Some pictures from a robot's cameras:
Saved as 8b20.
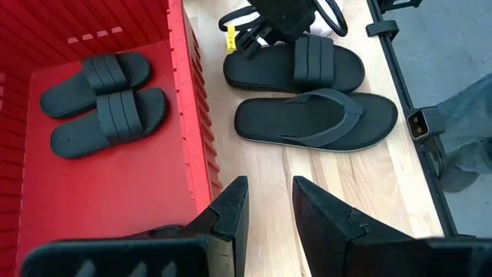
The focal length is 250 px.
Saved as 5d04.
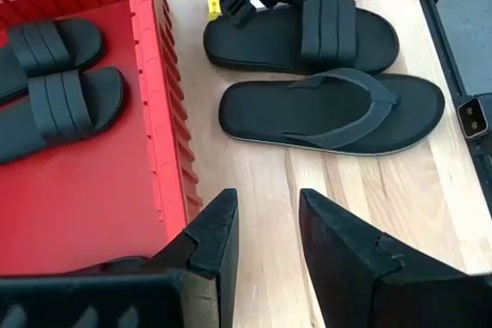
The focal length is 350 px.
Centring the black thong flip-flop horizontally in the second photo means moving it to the left.
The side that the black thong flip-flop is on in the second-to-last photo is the right.
